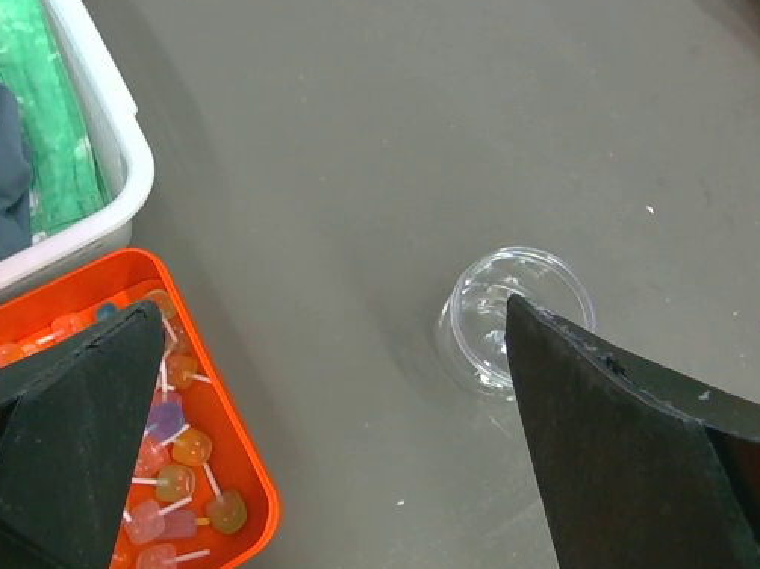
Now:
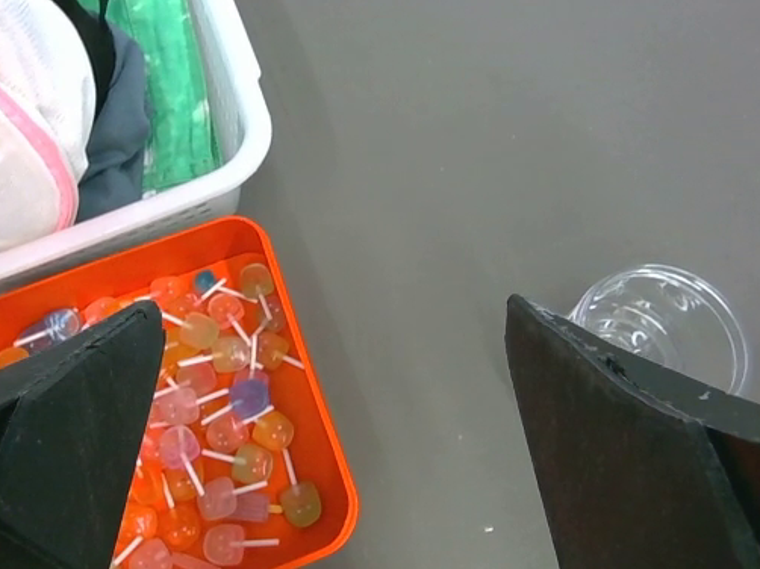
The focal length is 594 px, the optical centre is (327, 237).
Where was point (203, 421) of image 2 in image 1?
hidden
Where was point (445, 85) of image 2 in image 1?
[318, 98]
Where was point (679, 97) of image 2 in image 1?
[524, 92]
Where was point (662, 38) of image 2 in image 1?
[505, 40]
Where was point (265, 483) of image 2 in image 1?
[190, 499]
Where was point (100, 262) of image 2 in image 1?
out of view
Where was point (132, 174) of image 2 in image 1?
[19, 218]
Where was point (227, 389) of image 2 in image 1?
hidden
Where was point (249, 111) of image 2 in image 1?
[130, 145]
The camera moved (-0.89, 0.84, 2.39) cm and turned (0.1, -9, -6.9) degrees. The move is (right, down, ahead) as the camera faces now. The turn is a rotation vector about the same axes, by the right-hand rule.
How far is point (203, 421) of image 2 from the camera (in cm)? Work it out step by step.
Match in image 1: hidden, so can't triangulate
Depth ~ 34.0 cm
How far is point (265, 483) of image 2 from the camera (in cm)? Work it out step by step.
Match in image 1: (190, 499)
Lens distortion: small
Corrected for the turn = (190, 499) rotated by (-0.1, 9, 6.9) degrees = (256, 481)
Shift in x = 256 - 265 = -9 px, too small to triangulate
Depth ~ 32.5 cm
